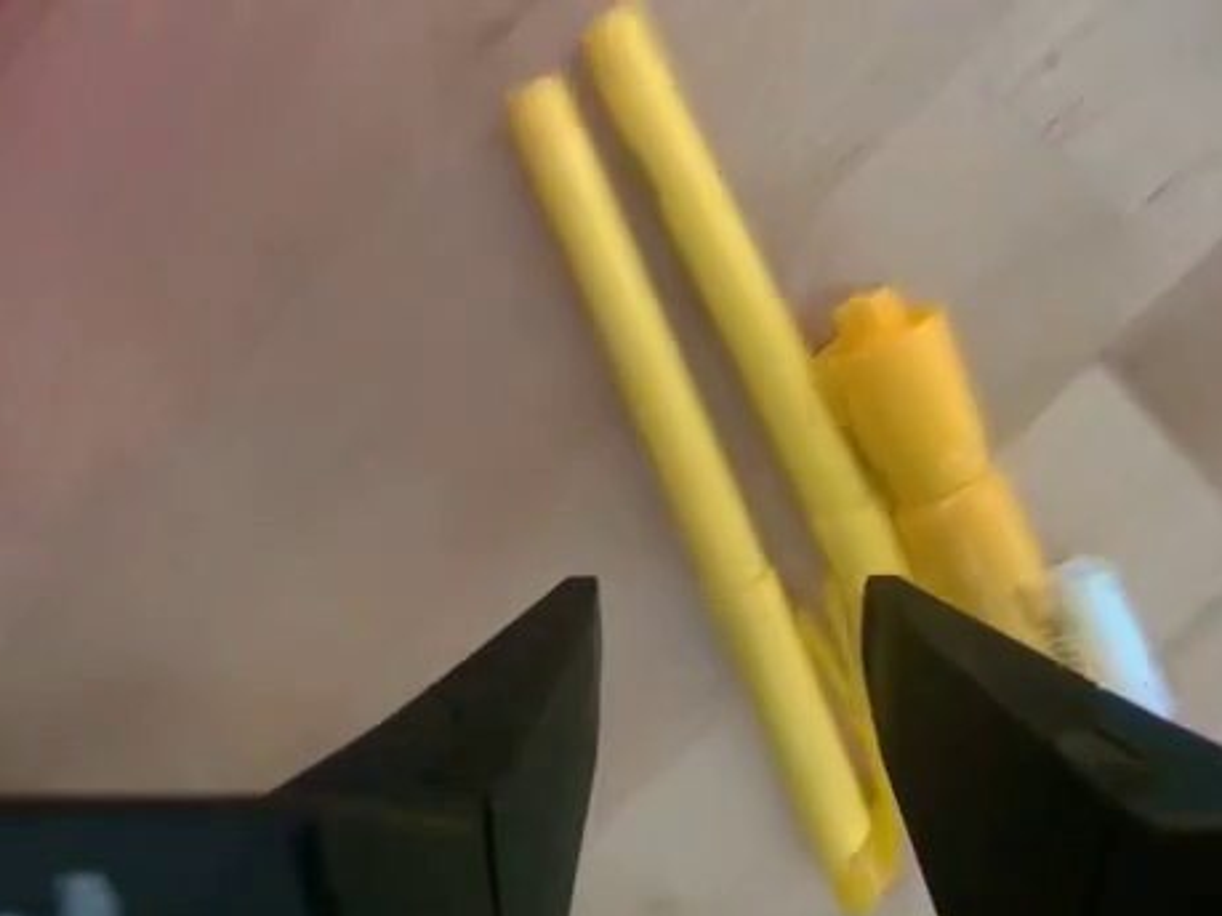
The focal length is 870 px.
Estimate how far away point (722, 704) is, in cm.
13.1
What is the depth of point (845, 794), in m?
0.133
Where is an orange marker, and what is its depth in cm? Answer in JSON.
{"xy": [933, 456], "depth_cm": 11.8}
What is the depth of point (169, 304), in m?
0.115
